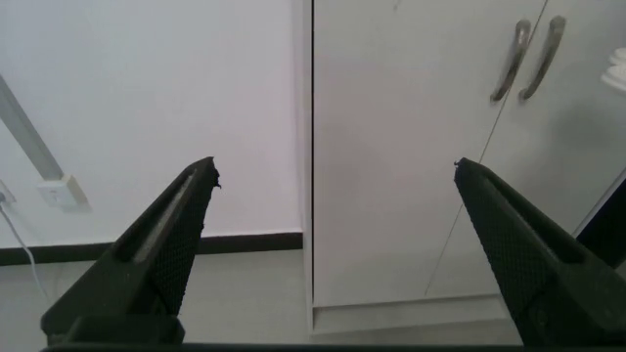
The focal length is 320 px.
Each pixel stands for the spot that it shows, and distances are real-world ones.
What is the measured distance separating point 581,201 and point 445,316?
1.329 ft

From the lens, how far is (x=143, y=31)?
0.53 metres

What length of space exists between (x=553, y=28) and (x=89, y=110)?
0.71m

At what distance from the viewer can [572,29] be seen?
33.3cm

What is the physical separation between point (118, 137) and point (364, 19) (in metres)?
0.54

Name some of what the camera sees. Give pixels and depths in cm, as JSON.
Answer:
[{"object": "handles", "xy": [514, 63], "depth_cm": 33.5}]

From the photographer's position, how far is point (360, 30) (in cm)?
30.7

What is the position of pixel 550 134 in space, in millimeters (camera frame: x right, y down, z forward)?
(313, -58, 412)

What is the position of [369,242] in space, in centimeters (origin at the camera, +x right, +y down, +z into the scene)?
(9.4, 10.1, 51.2)

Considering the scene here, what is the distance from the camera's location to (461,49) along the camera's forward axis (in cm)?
33.0

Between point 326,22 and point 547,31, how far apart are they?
0.23 m

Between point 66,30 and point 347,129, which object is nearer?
point 347,129

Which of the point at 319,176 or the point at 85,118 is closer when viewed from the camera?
the point at 319,176

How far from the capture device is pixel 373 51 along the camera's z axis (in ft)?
1.05

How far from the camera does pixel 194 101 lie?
59.9 cm

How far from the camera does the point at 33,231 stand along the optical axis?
75.1 cm

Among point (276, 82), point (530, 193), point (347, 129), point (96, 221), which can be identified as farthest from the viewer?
point (96, 221)

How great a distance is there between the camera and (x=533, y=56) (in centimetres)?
34.3
